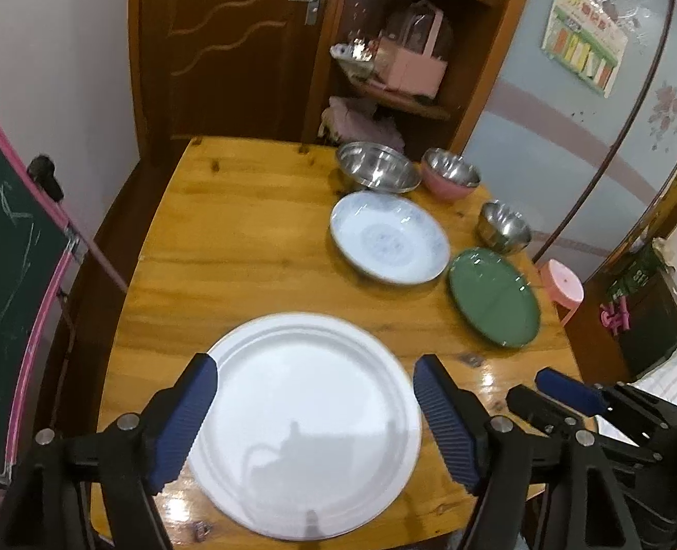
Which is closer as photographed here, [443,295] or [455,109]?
[443,295]

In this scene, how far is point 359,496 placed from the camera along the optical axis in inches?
9.42

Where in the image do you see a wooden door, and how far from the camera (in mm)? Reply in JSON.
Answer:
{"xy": [231, 20], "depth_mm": 956}

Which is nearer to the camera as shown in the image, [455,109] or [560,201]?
[455,109]

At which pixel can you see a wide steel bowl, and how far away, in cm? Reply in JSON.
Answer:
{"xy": [377, 166], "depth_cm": 56.0}

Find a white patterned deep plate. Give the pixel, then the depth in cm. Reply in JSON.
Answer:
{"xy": [389, 236], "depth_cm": 47.0}

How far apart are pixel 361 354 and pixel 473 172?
1.497 ft

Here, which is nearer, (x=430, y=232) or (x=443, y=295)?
(x=443, y=295)

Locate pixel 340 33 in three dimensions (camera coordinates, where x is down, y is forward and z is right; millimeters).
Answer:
(-1027, 1064, 35)

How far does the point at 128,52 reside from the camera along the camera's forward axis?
0.911 metres

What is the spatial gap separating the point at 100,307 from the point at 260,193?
2.988ft

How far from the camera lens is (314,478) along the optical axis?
246mm

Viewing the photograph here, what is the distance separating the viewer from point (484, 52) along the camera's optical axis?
0.646 meters

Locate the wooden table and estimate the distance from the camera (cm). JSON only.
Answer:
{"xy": [237, 257], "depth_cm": 39.0}

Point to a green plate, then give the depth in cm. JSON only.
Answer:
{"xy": [493, 296], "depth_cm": 44.7}

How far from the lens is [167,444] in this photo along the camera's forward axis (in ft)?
0.226

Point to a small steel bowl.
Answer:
[504, 226]

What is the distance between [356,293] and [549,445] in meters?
0.332

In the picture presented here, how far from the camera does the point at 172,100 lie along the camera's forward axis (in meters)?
1.191

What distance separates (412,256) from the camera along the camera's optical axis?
454mm

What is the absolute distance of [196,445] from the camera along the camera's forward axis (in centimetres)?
22.8

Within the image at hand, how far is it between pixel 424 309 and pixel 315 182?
0.921ft

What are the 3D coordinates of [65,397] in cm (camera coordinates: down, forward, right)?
(40.9, 68.9, -88.5)
